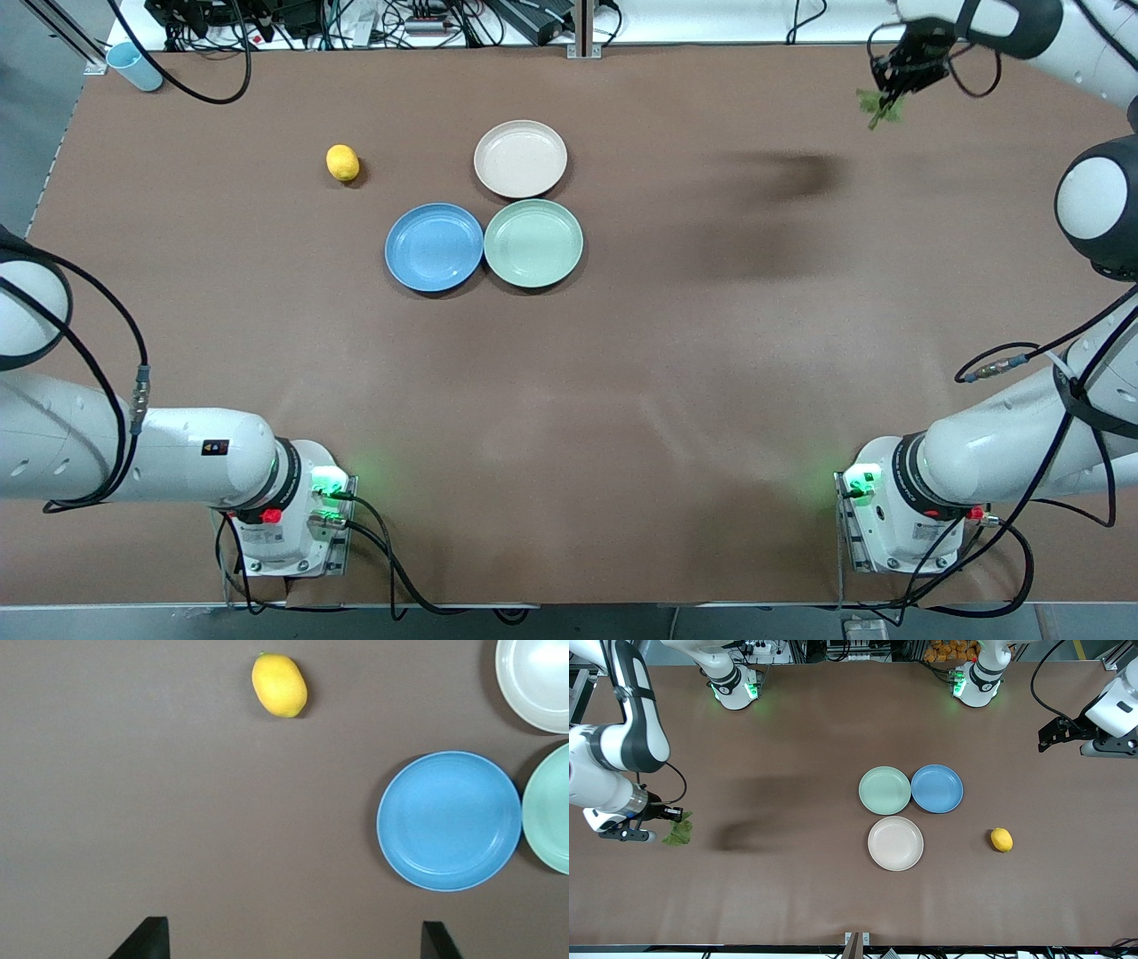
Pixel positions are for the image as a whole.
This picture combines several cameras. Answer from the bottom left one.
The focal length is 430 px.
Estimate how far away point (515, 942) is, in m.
0.635
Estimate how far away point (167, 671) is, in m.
0.584
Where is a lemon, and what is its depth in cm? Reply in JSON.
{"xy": [279, 688], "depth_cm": 51.8}
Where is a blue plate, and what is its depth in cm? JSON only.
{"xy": [448, 820], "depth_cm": 60.3}
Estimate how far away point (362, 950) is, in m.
0.643
